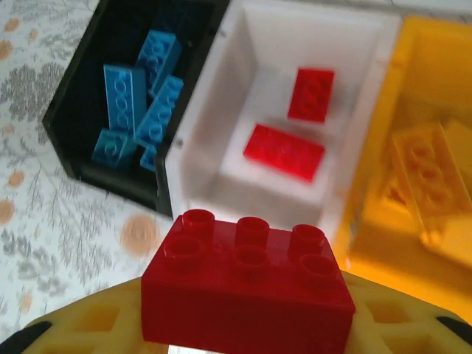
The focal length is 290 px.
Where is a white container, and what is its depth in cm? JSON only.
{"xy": [266, 38], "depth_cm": 23.9}
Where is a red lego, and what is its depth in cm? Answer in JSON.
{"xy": [246, 287], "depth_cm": 6.0}
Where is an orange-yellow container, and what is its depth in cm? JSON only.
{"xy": [382, 245], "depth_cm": 22.6}
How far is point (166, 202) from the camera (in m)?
0.228
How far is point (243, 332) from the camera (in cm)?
6.1
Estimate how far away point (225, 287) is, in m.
0.059
